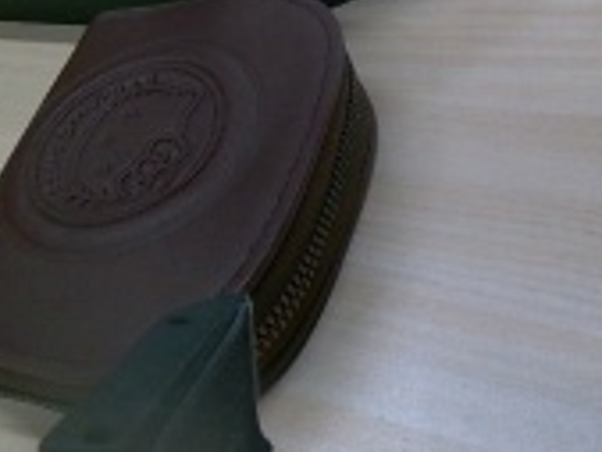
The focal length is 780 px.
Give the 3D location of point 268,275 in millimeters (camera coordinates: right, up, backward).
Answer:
(-6, -10, -152)

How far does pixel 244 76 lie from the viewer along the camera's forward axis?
7.21 inches

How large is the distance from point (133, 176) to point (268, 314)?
0.046m

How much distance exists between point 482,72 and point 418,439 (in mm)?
95

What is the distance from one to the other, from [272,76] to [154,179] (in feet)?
0.113

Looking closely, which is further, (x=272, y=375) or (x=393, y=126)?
(x=393, y=126)

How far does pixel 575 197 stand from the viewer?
0.162 metres

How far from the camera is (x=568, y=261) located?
0.506ft

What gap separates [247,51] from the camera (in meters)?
0.188

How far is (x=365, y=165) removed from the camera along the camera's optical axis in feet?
0.599

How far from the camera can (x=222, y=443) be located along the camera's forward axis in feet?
0.286

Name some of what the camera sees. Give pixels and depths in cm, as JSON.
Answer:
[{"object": "brown pouch", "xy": [162, 179], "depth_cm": 17.3}]

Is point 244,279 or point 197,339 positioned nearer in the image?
point 197,339

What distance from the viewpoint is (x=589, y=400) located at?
0.136 m

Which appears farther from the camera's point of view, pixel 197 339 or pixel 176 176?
pixel 176 176

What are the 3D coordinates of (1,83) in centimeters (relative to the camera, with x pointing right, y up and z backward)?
(-9.2, 4.4, -27.0)

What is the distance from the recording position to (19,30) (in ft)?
0.932
